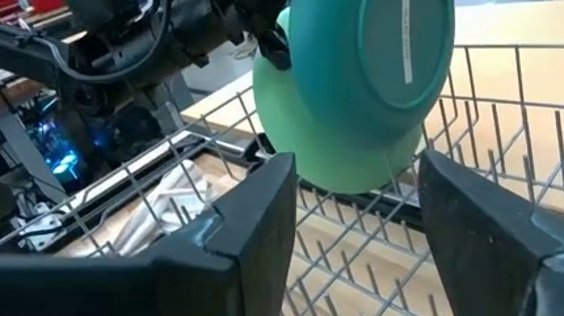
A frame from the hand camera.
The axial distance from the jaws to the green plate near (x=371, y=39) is 25.6 cm.
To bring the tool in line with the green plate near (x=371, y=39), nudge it right.
